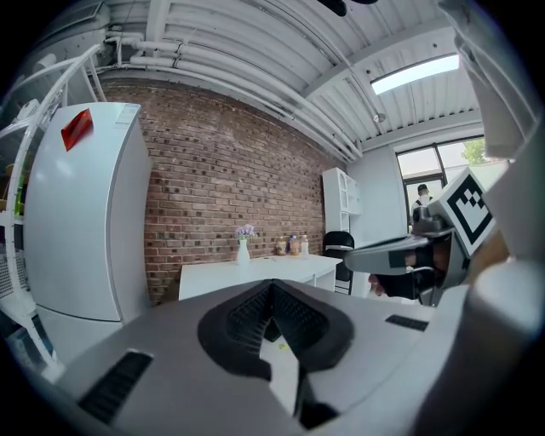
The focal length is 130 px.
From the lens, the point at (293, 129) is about 172 cm away.
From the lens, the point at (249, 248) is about 118 cm away.
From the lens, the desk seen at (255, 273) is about 80 cm away.
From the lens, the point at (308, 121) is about 154 cm away.
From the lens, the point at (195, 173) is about 95 cm away.
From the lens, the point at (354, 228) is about 246 cm away.
